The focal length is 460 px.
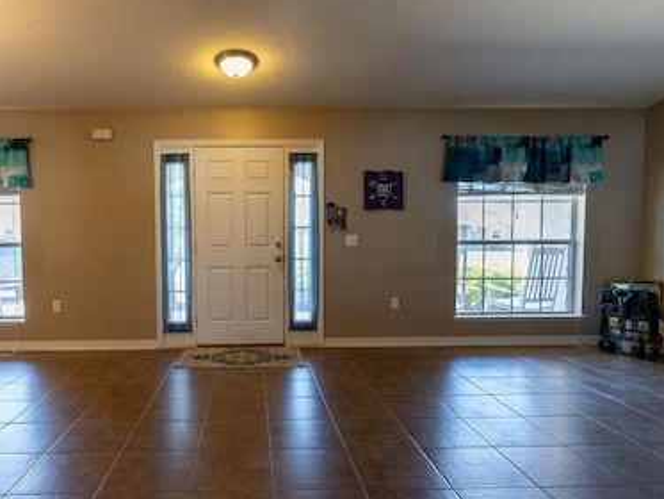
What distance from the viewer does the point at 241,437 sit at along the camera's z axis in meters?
2.46

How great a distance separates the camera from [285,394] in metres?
3.20

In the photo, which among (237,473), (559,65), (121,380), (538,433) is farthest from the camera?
(559,65)

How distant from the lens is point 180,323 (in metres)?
4.45

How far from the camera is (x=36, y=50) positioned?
310 centimetres

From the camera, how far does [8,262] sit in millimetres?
4093

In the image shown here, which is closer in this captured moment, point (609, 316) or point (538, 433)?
point (538, 433)

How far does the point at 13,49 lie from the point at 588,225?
542 centimetres

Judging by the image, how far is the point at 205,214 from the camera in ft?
14.5

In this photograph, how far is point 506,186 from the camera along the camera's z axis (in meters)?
5.04

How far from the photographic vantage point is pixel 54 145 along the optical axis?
13.5 ft

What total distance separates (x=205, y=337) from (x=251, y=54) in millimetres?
2657

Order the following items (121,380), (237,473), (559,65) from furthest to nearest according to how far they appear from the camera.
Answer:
(559,65) > (121,380) > (237,473)

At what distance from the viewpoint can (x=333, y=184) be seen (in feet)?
15.3

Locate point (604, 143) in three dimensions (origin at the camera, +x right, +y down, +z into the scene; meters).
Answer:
(2.62, -1.05, 5.14)

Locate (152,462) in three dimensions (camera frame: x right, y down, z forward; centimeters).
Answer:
(-90, 105, 213)

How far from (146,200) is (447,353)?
10.6 feet

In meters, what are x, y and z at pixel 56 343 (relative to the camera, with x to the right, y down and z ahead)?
(-2.75, 0.93, 4.14)

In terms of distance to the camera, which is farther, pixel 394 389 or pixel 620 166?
pixel 620 166

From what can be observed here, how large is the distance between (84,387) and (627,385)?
3988 mm

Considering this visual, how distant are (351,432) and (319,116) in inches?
121

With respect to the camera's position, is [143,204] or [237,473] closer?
[237,473]

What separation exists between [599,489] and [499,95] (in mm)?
3439
